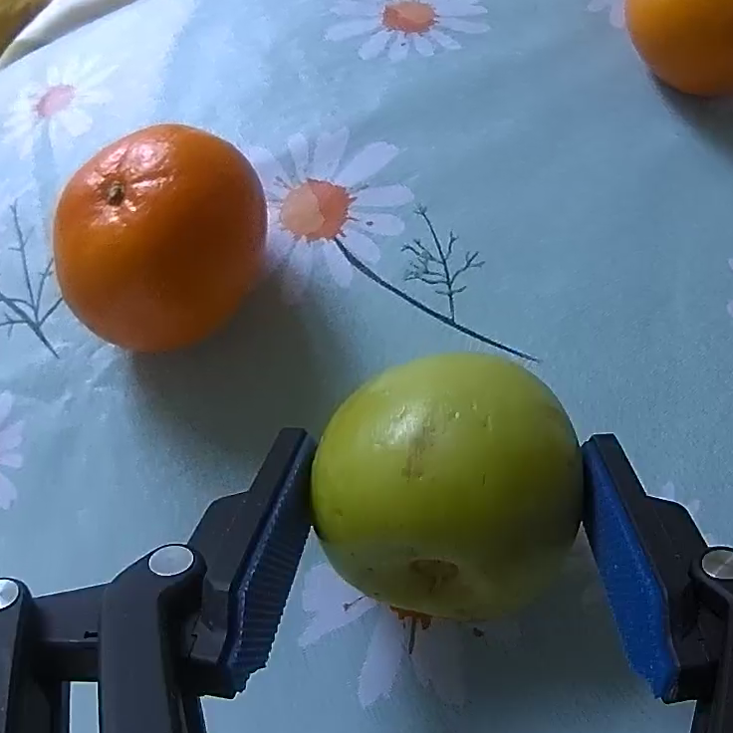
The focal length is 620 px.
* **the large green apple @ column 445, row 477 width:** 2in
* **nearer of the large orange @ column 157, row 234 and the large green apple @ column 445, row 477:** The large green apple
